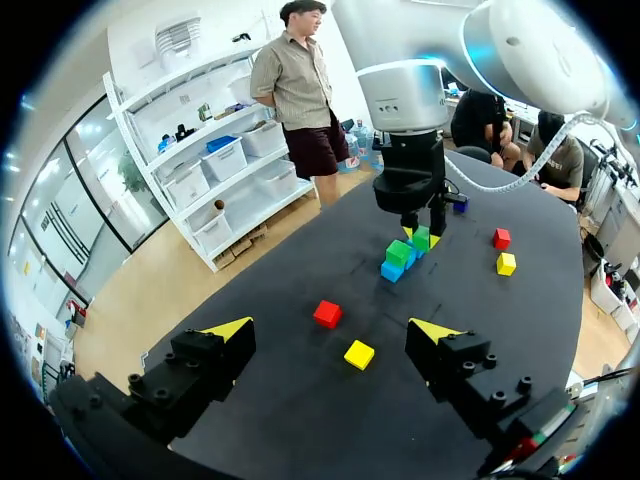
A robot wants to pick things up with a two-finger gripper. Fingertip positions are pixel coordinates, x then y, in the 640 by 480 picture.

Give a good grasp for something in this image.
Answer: [[318, 335], [335, 299]]

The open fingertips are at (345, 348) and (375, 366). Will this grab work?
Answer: Yes

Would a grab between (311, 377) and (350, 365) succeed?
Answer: No

